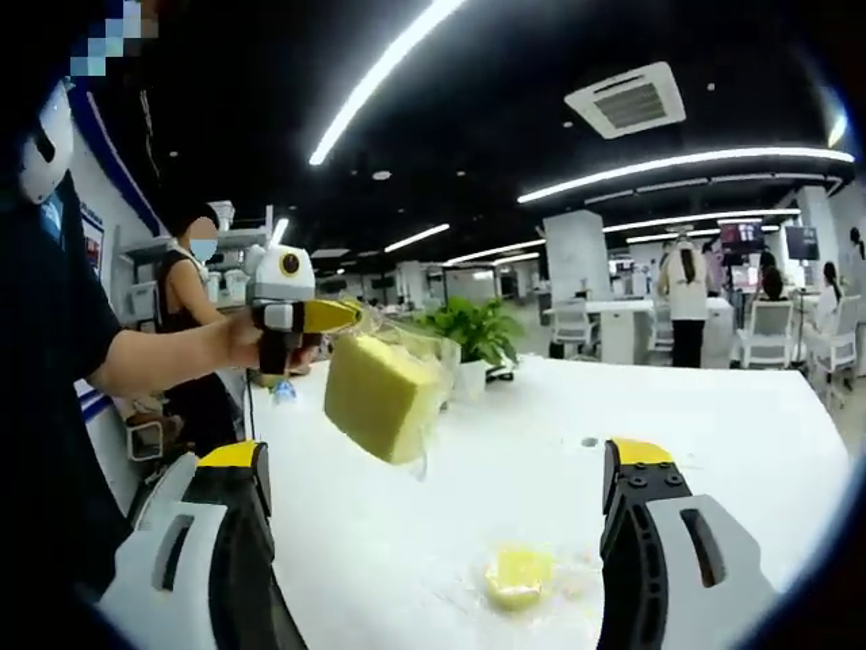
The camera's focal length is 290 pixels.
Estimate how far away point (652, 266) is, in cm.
453.4
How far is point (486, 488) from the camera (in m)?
0.424
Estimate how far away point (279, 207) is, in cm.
355.0
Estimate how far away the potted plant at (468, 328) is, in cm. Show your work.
Physical span ≈ 23.1 cm
Endpoints: (449, 298), (494, 366)
Span in the image = sqrt((494 - 449)^2 + (366 - 298)^2) = 82 px
Distance = focal length * physical span / span in the image = 290 * 23.1 / 82 = 81.7 cm
